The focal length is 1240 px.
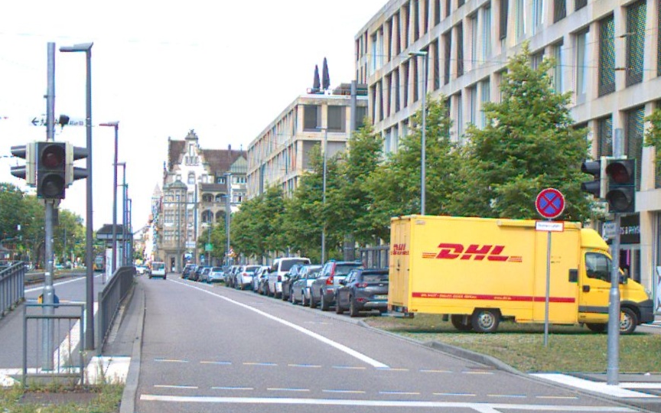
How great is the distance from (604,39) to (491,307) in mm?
21533

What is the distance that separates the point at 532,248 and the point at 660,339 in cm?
792

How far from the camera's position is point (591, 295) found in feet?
104

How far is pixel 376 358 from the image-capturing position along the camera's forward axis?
1850 cm

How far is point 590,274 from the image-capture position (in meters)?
31.8

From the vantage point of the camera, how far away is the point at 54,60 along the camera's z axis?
16.9 metres

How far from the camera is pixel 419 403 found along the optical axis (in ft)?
41.1

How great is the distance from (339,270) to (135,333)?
24.3 metres

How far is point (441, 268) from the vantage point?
3087 centimetres

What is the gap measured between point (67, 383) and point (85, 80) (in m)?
7.45

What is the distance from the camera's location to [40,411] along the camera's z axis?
11.1m

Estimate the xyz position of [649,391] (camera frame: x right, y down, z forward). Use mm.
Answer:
(3792, 2099, 14688)

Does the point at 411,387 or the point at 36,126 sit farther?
the point at 36,126

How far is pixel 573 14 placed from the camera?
52.0m

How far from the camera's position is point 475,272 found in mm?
31070

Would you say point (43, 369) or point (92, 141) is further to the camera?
point (92, 141)

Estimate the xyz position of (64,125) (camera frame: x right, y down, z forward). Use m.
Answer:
(-4.33, -1.26, 20.13)

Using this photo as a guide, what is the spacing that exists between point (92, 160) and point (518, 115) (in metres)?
18.7

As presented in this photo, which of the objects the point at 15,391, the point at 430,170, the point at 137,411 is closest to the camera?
the point at 137,411

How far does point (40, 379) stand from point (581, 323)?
17628 millimetres

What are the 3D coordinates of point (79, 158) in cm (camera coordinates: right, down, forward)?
(-345, -63, 1697)

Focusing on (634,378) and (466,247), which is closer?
(634,378)

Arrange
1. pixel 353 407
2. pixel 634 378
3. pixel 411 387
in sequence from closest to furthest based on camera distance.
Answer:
pixel 353 407
pixel 411 387
pixel 634 378
